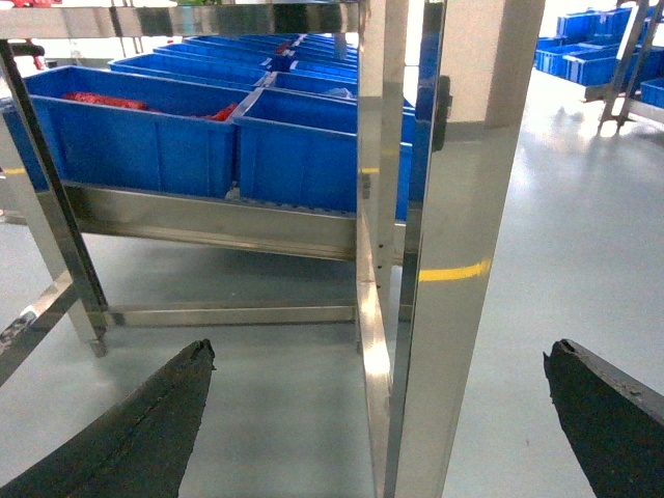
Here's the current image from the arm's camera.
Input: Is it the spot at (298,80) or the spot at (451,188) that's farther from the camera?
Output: the spot at (298,80)
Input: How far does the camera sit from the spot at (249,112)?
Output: 89.3 cm
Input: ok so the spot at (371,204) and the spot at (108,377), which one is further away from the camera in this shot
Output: the spot at (108,377)
